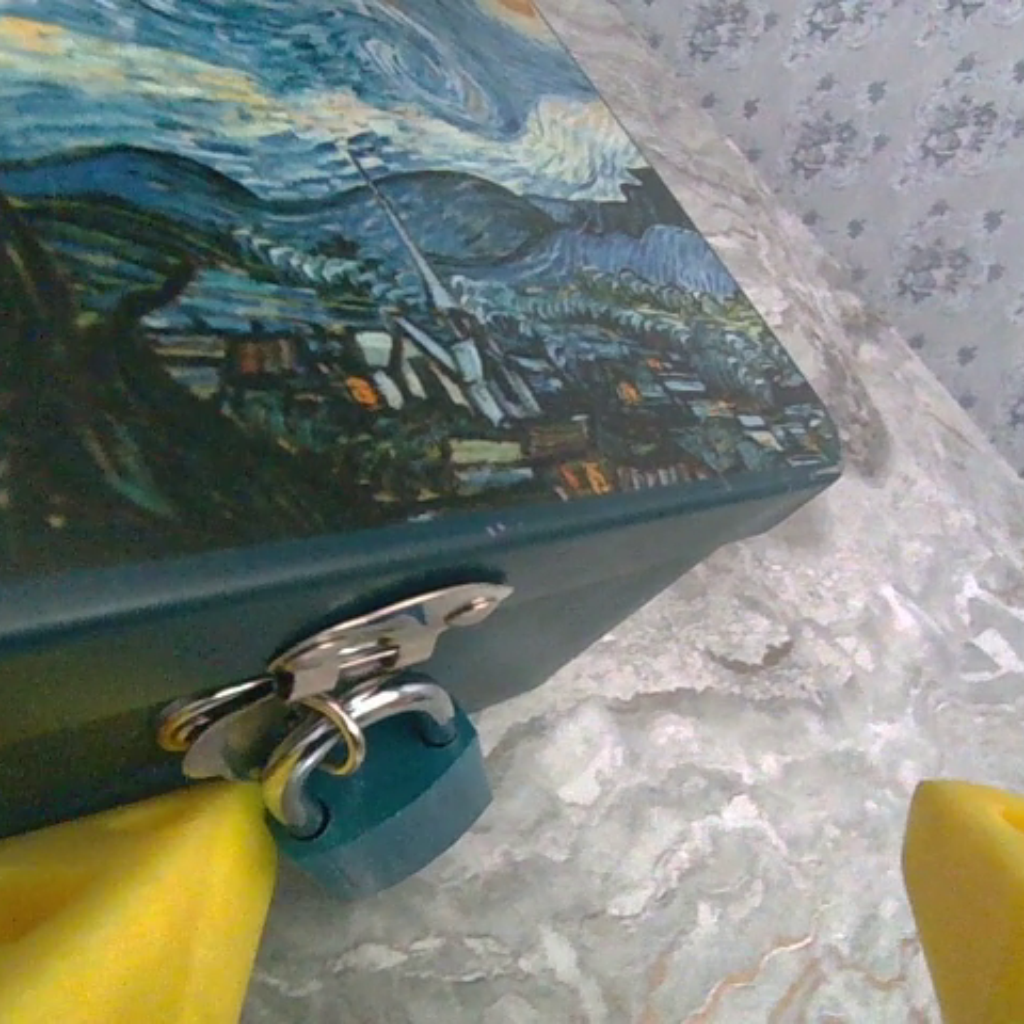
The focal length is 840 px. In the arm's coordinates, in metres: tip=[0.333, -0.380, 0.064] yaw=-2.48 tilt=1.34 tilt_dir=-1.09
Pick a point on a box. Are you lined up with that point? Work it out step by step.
Box: at (310, 321)
Going straight down, the gripper lands at: (393, 948)
Error right in the image ≈ -0.051 m
Error up in the image ≈ 0.017 m
Image right, in the arm's axes = (cos(yaw), sin(yaw)) = (cos(-2.48), sin(-2.48)) = (-0.789, -0.614)
Image up, in the arm's axes = (-sin(yaw), cos(yaw)) = (0.614, -0.789)
Move = error right · image right + error up · image up = -0.051 · (-0.789, -0.614) + 0.017 · (0.614, -0.789) = (0.051, 0.018) m
New position = tip + move = (0.333, -0.380) + (0.051, 0.018) = (0.384, -0.362) m
Distance to move = √(0.051² + 0.018²) = 0.054 m
Lined up (within 0.02 m)? 0.054 ≥ 0.02, so no
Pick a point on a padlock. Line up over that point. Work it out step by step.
Padlock: at (382, 792)
Going straight down, the gripper lands at: (393, 948)
Error right in the image ≈ -0.022 m
Error up in the image ≈ -0.001 m
Image right, in the arm's axes = (cos(yaw), sin(yaw)) = (cos(-2.48), sin(-2.48)) = (-0.789, -0.614)
Image up, in the arm's axes = (-sin(yaw), cos(yaw)) = (0.614, -0.789)
Move = error right · image right + error up · image up = -0.022 · (-0.789, -0.614) + (-0.001) · (0.614, -0.789) = (0.017, 0.014) m
New position = tip + move = (0.333, -0.380) + (0.017, 0.014) = (0.350, -0.366) m
Distance to move = √(0.017² + 0.014²) = 0.022 m
Lined up before the move (within 0.02 m)? 0.022 ≥ 0.02, so no
